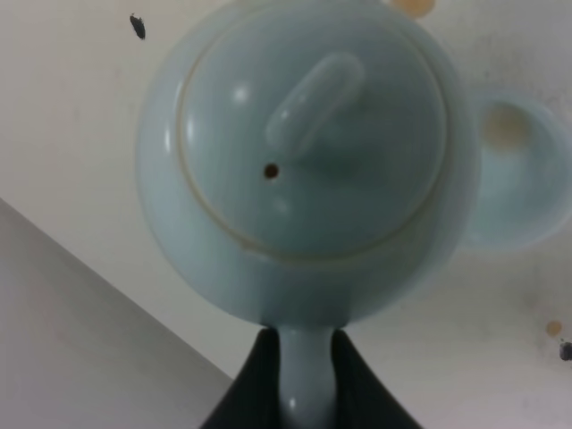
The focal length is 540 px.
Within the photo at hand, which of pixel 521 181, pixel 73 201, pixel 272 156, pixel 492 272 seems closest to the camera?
pixel 272 156

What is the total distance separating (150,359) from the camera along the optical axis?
15.84 inches

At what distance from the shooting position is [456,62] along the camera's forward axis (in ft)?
0.650

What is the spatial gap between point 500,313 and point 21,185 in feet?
1.063

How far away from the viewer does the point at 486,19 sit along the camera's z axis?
0.609 ft

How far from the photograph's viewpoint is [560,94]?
0.613 feet

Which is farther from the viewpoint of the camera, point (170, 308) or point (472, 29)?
point (170, 308)

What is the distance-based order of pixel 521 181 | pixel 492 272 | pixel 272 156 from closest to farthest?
pixel 272 156 < pixel 521 181 < pixel 492 272

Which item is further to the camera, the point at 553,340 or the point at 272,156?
the point at 553,340

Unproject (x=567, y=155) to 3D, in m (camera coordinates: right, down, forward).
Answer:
(0.101, -0.020, 0.197)

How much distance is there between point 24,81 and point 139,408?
0.232 metres

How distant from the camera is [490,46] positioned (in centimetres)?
19.0

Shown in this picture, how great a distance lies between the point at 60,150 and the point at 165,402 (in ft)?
0.628

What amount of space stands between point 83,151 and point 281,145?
0.641 ft

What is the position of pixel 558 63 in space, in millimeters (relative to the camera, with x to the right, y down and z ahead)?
(91, -49, 182)

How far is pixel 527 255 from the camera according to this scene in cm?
22.4

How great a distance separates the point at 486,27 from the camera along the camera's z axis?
0.614 ft

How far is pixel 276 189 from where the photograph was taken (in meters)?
0.182

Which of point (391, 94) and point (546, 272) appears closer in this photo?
point (391, 94)

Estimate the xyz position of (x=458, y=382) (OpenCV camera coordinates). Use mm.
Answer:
(90, 89, 284)

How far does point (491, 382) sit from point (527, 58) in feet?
0.535

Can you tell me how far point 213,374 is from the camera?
0.397 m

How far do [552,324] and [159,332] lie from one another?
0.876ft
